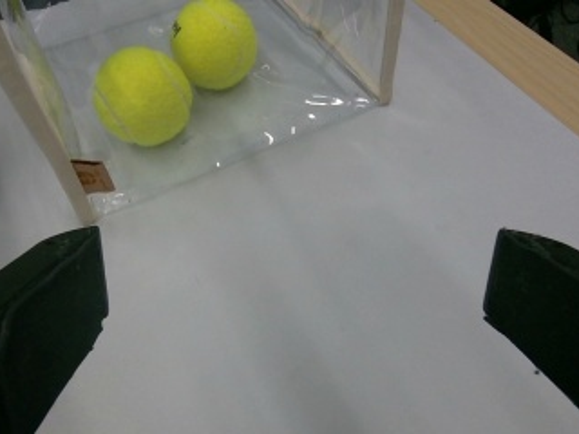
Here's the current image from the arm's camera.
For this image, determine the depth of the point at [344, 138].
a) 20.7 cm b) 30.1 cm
b
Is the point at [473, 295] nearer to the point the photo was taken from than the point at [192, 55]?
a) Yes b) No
a
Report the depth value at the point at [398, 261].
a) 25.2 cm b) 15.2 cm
a
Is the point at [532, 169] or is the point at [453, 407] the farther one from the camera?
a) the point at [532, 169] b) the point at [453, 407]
a
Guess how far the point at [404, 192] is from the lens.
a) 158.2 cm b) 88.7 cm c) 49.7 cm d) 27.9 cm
d
